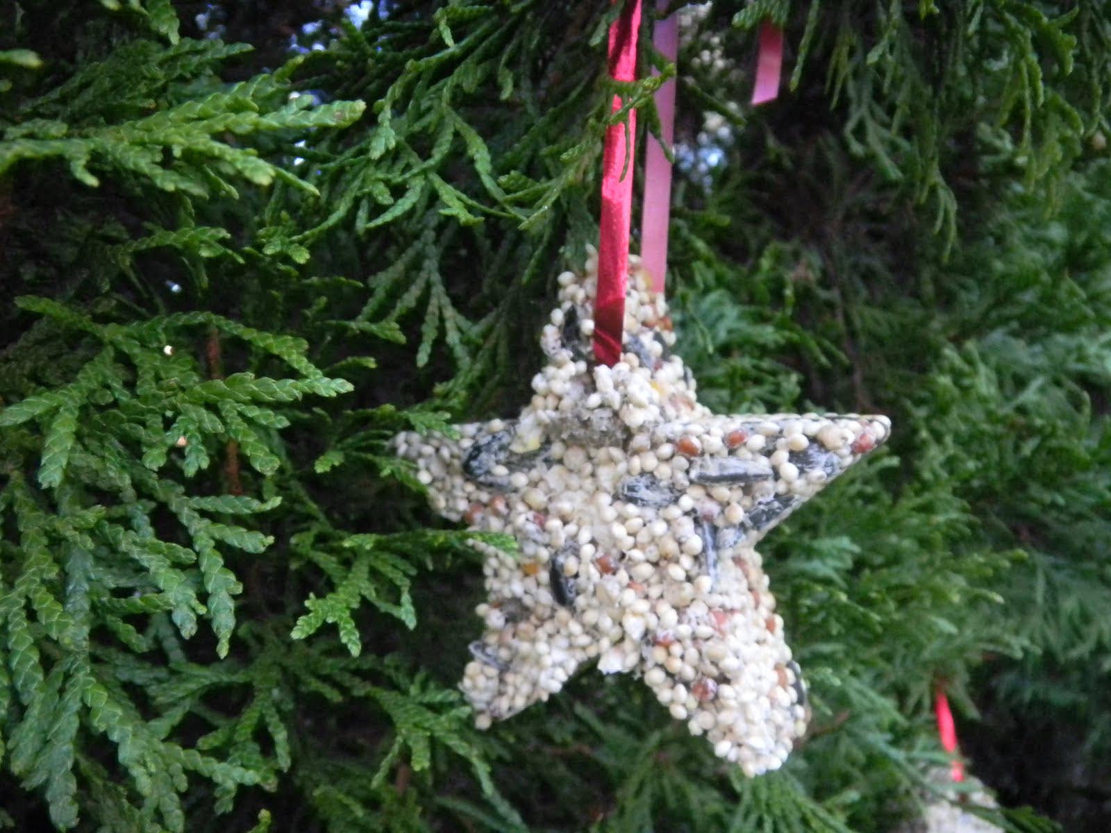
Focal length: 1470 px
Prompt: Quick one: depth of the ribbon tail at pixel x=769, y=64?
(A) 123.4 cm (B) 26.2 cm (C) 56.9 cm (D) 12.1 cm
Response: (B)

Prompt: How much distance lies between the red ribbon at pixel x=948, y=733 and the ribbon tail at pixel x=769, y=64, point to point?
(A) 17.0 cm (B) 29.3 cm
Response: (A)

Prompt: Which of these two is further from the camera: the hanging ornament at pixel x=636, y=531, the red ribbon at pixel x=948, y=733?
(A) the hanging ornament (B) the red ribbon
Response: (B)

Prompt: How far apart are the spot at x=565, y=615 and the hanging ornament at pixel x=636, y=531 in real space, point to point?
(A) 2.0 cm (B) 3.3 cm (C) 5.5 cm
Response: (A)

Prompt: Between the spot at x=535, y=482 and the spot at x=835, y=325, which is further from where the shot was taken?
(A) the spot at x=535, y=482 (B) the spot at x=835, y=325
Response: (B)

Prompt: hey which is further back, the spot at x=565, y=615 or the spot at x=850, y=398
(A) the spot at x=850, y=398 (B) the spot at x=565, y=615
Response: (A)

